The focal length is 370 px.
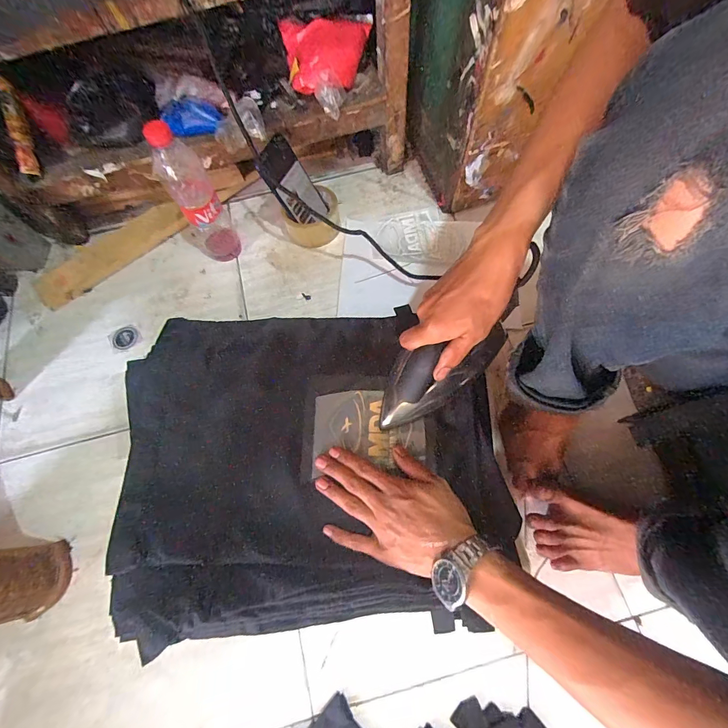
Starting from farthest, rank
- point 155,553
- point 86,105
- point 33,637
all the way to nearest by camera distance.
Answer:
point 86,105 > point 33,637 > point 155,553

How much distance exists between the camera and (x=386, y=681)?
16.86 inches

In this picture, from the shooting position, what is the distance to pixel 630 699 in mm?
233

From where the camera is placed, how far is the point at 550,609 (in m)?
0.282

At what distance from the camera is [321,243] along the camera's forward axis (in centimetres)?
64.6

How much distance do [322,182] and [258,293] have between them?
10.04 inches

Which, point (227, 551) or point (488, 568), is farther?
point (227, 551)

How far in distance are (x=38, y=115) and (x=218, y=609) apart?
66.0 cm

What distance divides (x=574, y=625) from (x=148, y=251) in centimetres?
78.6

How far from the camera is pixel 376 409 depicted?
0.452 metres

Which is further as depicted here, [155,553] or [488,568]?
[155,553]

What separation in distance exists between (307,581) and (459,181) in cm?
59.0

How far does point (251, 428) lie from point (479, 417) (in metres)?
0.272

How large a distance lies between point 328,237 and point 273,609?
539mm

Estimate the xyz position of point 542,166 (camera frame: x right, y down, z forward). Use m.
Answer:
(0.155, -0.172, 0.319)

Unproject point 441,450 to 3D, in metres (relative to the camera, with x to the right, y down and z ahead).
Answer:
(0.090, 0.101, 0.429)

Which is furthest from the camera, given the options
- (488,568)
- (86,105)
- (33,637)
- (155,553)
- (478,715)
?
(86,105)

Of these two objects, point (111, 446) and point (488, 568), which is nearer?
point (488, 568)

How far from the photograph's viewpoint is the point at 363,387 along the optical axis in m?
0.461

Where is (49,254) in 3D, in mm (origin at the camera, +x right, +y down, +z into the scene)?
(-552, -191, 643)

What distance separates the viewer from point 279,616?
0.356m

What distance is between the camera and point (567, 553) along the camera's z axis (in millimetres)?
439

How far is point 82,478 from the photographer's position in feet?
1.701
